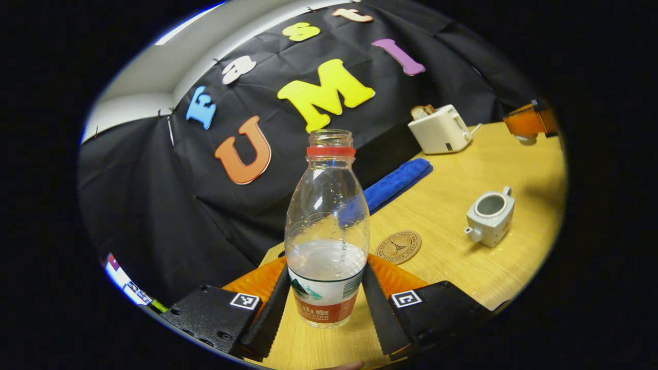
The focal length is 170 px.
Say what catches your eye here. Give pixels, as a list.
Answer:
- open teapot [490, 215]
- coaster [398, 246]

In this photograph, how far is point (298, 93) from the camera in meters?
0.55

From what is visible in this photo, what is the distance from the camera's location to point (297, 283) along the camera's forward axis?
0.10 meters

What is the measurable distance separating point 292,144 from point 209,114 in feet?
1.81

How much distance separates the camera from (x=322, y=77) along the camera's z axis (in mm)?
533

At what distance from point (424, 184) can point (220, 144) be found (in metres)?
0.84

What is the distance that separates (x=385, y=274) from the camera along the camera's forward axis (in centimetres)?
9.6

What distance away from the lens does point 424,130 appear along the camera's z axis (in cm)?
46.2

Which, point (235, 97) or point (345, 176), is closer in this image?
point (345, 176)

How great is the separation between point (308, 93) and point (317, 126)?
17.3 centimetres

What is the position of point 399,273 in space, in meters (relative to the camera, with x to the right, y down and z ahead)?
(0.052, 0.072, 0.094)

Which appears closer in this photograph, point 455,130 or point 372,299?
point 372,299

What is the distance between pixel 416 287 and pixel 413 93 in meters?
0.75

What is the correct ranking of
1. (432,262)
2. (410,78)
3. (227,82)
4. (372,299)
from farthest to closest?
(227,82), (410,78), (432,262), (372,299)

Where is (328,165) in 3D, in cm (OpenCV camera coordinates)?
(0.0, -1.5, 9.7)

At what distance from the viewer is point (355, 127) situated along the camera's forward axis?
0.57 m

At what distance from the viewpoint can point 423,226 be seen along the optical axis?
27.0 centimetres

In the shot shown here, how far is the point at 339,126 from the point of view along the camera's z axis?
57.5cm
